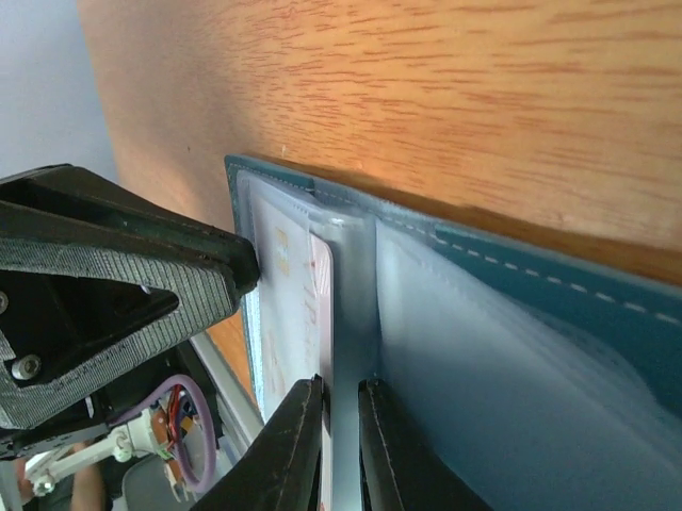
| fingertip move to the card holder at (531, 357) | 2.6 cm right, 3.4 cm up, 2.5 cm back |
